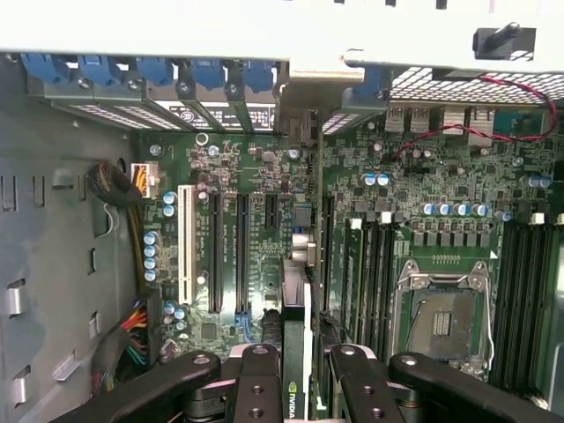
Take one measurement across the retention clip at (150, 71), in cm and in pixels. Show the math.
Physical span ≈ 1.3 cm
Opposite edges: (137, 71), (173, 71)
Span in pixels = 173 − 137 = 36 px
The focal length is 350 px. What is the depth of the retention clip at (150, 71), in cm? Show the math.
Distance = focal length × physical span ÷ span in pixels = 350 × 1.3 ÷ 36 = 12.6 cm
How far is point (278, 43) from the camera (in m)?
0.102
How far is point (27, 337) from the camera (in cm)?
14.7
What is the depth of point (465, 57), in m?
0.105
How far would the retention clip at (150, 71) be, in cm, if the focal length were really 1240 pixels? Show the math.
Distance = focal length × physical span ÷ span in pixels = 1240 × 1.3 ÷ 36 = 44.8 cm
